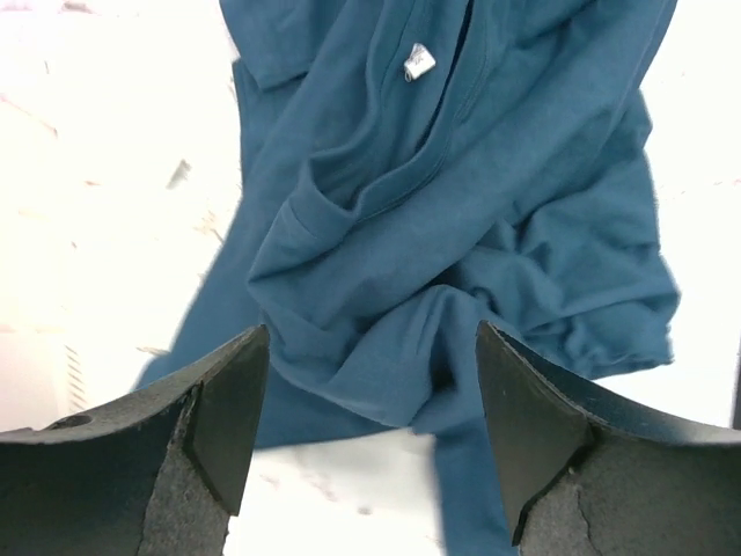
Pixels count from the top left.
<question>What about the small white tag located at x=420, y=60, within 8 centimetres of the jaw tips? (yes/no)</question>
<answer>no</answer>
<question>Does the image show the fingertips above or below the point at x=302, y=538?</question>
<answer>above</answer>
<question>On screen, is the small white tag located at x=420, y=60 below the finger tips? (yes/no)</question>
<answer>no</answer>
